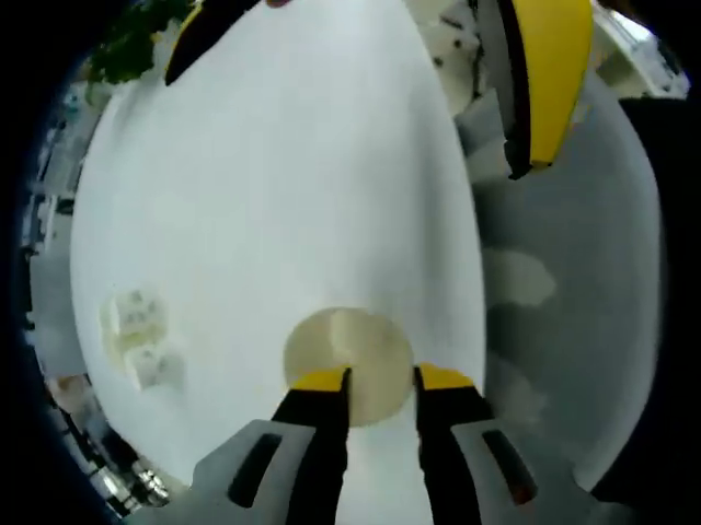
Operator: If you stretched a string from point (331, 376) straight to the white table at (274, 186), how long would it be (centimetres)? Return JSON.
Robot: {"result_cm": 19.5}
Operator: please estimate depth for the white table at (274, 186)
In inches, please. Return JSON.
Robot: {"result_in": 8.4}
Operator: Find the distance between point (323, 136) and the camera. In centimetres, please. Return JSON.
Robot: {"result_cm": 21.0}
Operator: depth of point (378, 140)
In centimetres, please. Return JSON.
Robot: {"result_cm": 21.0}
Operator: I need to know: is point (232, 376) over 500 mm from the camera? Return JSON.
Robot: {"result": false}
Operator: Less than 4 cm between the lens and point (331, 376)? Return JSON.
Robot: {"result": false}
